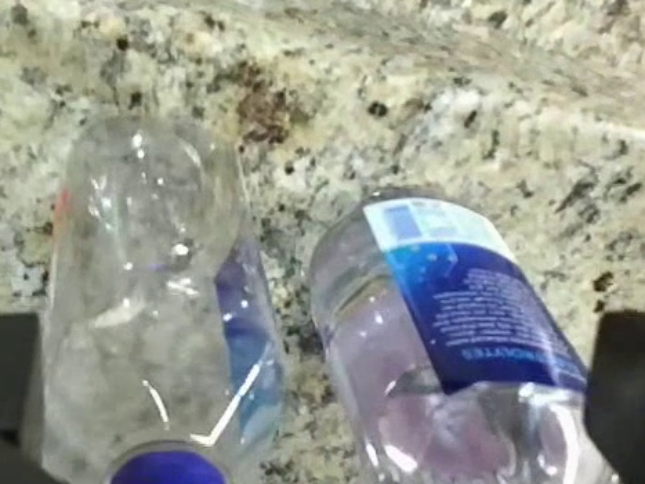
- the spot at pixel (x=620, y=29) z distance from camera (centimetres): 51.1
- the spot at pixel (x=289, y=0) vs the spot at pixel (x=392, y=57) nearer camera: spot at pixel (x=392, y=57)
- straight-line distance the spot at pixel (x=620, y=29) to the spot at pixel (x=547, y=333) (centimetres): 24.2
